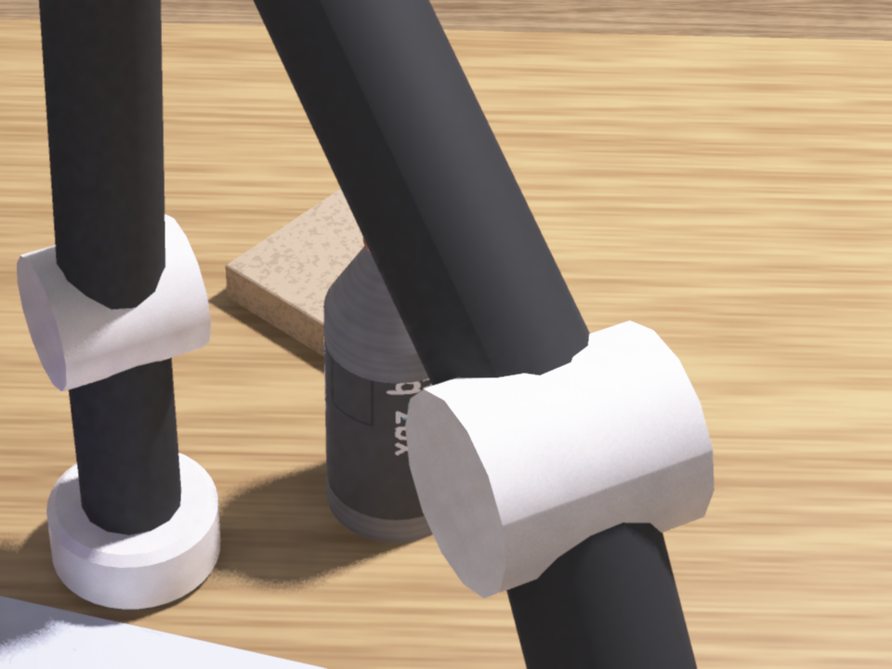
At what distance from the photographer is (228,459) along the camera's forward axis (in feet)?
3.74

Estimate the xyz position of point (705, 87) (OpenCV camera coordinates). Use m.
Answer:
(0.150, -0.142, 1.375)

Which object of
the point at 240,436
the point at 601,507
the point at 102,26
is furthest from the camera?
the point at 240,436

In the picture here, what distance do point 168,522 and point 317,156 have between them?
321 mm

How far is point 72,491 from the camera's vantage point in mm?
1072

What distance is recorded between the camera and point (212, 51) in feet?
4.57

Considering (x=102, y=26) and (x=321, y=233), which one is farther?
(x=321, y=233)

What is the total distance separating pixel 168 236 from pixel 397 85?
0.35m

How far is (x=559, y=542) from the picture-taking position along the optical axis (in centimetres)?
62.1

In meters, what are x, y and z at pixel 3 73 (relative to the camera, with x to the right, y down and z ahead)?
(-0.254, -0.150, 1.371)

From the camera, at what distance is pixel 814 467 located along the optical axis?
3.751 ft

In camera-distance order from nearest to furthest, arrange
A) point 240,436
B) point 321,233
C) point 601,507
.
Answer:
point 601,507 < point 240,436 < point 321,233

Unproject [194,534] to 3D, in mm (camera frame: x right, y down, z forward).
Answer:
(-111, 89, 1056)

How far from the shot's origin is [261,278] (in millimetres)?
1205

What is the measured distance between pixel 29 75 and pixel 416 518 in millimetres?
427

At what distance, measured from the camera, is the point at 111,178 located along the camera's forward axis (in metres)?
0.91

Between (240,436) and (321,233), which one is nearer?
(240,436)

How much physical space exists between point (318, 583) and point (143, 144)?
261 mm

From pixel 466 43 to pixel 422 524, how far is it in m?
0.40

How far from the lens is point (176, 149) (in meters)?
1.32

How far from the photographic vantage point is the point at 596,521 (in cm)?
62.3

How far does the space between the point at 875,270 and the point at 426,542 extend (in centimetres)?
30.9
